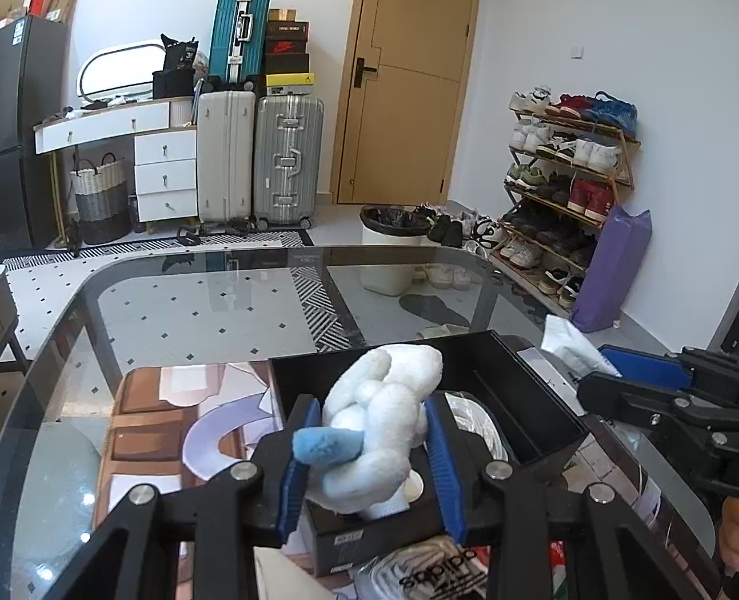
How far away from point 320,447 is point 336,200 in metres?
2.45

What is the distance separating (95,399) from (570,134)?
184.4 centimetres

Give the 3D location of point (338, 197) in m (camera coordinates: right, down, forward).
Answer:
(-0.218, -0.723, 2.401)

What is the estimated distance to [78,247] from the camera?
1458 mm

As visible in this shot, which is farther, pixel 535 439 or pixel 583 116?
pixel 583 116

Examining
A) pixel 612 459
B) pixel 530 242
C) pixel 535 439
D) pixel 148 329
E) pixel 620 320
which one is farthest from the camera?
pixel 530 242

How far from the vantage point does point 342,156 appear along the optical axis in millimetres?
2244

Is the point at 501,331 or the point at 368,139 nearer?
the point at 501,331

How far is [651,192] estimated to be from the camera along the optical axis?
1.13 m

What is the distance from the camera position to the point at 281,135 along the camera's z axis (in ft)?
5.23

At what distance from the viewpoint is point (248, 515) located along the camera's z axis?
0.06 meters

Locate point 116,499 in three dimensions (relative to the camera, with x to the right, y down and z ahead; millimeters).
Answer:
(-170, 131, 160)

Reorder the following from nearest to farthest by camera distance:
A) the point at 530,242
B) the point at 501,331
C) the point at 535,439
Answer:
1. the point at 535,439
2. the point at 501,331
3. the point at 530,242

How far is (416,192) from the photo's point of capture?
257.5 centimetres

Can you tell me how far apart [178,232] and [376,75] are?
1.59 metres

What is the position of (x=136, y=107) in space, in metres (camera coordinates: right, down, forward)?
(-1.147, -0.965, 1.260)

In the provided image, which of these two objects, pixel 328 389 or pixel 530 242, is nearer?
pixel 328 389

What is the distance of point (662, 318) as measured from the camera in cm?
115.6

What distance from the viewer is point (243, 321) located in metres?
0.38

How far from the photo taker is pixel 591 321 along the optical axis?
129.8 cm

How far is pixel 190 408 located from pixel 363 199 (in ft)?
7.77

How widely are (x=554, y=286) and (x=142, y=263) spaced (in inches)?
64.81

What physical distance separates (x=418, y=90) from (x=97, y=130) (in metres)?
2.03
